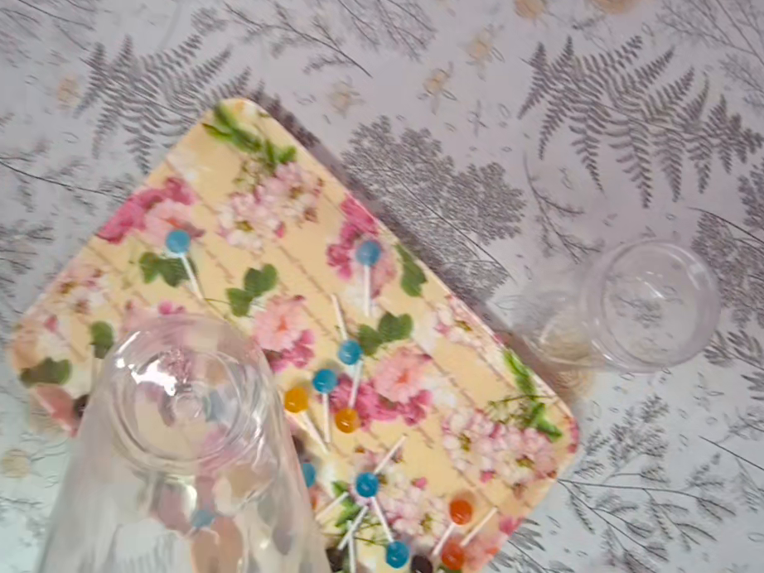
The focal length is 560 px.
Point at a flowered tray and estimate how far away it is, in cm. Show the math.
Location: (457, 408)
Edges: (110, 219), (490, 560)
Span in pixels = sqrt((490 - 110)^2 + (560 - 219)^2) = 511 px
Physical span ≈ 30.2 cm
Depth = focal length * physical span / span in pixels = 560 * 30.2 / 511 = 33.1 cm
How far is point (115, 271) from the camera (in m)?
0.354
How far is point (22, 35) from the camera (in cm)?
36.9
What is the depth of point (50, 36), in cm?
36.8
